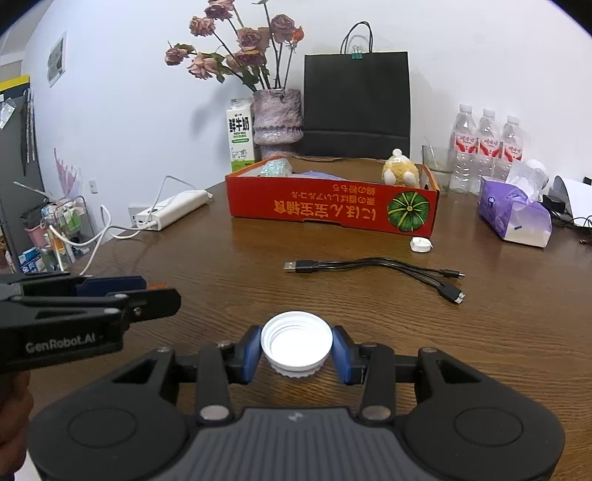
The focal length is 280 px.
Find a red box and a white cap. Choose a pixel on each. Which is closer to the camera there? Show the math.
Red box: at (333, 205), depth ≈ 37.5 cm
White cap: at (296, 339), depth ≈ 13.3 cm
Comparison: 13.3 < 37.5
Answer: white cap
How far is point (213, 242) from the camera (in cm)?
36.6
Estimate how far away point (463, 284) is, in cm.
25.6
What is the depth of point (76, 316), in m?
0.081
